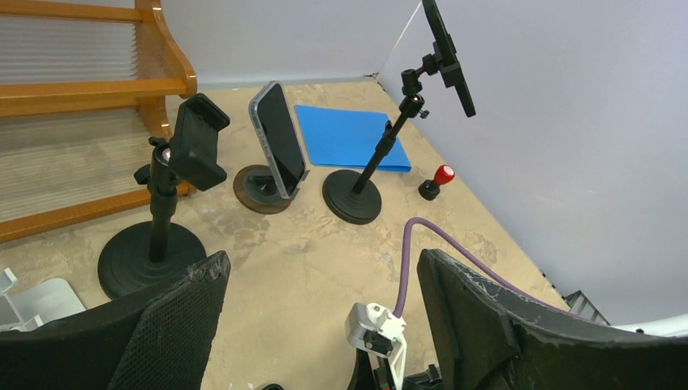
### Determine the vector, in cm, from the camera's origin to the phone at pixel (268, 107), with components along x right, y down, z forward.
[-9.7, -11.0, 42.4]

